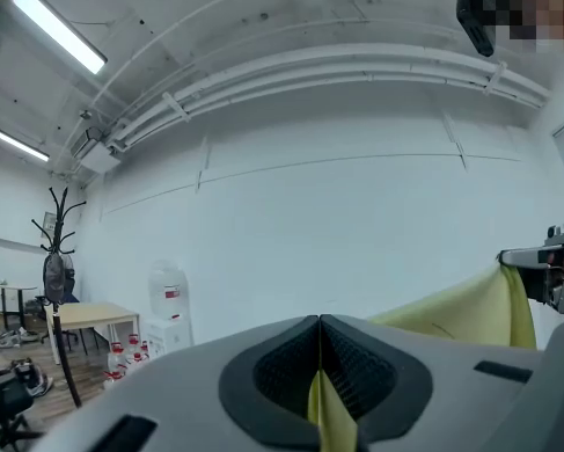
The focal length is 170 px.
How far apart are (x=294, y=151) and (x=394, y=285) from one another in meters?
1.341

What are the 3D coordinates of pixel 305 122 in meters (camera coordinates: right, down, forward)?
(0.195, -1.000, 1.539)

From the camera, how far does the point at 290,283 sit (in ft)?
4.000

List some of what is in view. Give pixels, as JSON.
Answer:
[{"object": "cloth", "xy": [336, 431]}]

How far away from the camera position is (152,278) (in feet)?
4.257

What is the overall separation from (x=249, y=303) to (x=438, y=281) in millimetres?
1401

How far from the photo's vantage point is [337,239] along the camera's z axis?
118.5 cm

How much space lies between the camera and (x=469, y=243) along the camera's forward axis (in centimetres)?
84.5

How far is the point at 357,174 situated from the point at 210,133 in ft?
5.613

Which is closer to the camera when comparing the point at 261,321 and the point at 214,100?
the point at 261,321

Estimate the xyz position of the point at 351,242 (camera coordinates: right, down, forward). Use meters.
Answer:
(0.483, 0.117, 1.148)

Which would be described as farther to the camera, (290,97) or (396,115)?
(290,97)

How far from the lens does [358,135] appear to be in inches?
52.72

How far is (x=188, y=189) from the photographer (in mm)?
1767

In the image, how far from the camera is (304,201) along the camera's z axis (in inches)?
52.48

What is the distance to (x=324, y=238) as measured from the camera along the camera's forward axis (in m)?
1.216

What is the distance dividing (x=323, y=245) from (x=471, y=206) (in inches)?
49.51

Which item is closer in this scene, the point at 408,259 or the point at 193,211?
the point at 408,259
